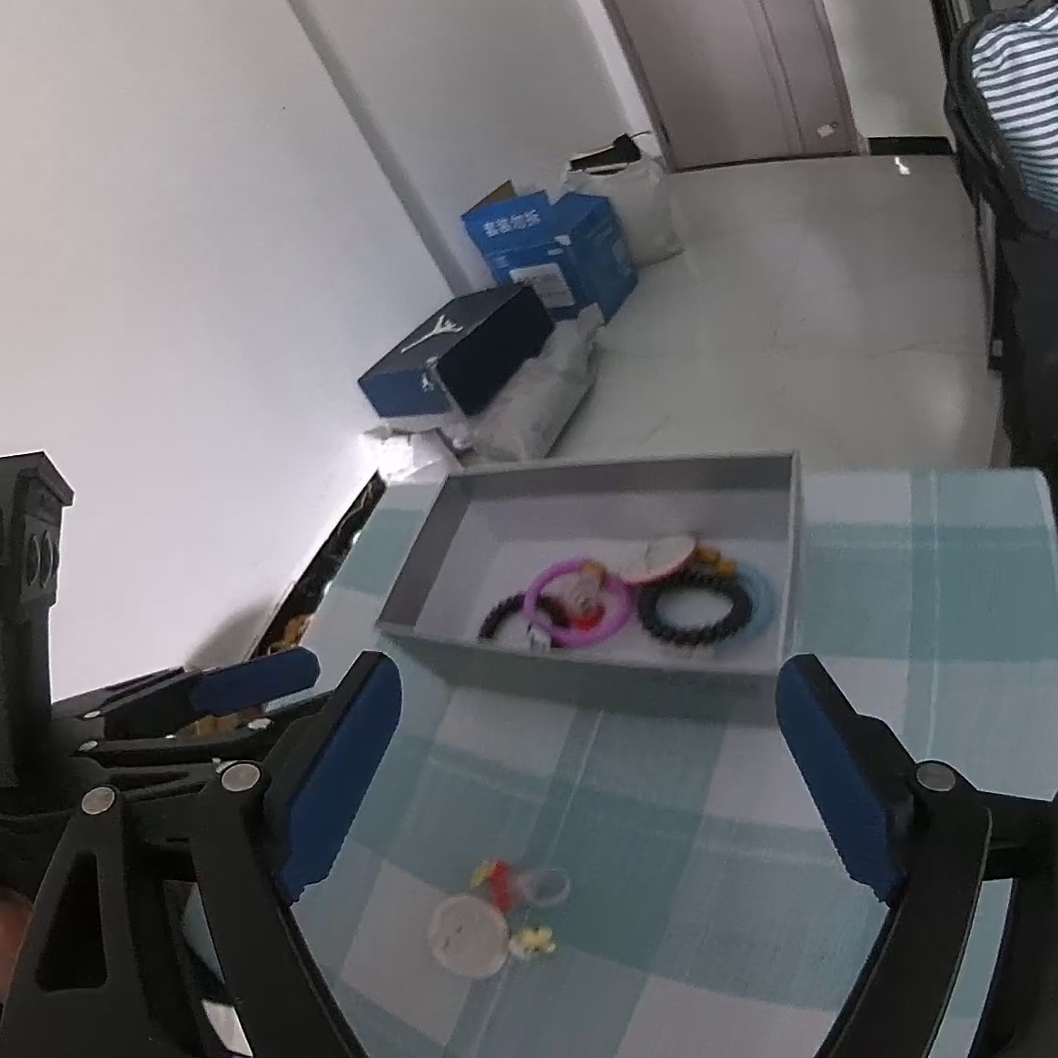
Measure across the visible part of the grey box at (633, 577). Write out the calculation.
True size: about 18.4 cm
Edge pixels: (405, 560), (791, 589)
Size in the image = sqrt((791 - 405)^2 + (589 - 560)^2) = 387 px
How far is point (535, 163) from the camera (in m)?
1.481
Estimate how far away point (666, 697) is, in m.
0.203
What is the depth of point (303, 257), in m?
0.924
